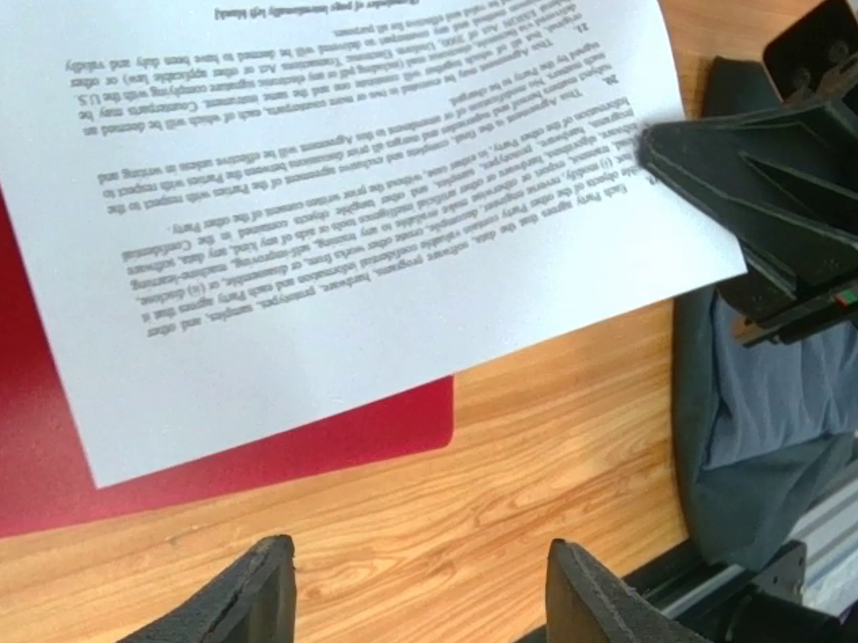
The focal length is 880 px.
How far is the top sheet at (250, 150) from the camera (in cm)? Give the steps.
Real span: about 21.3 cm
Opposite edges: (15, 225), (661, 21)
Apparent span = sqrt((661 - 15)^2 + (225 - 21)^2) = 677 px
Depth = focal length * real span / apparent span = 880 * 21.3 / 677 = 27.7 cm
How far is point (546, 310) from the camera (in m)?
0.266
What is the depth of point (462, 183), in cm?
27.0
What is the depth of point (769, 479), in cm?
56.0
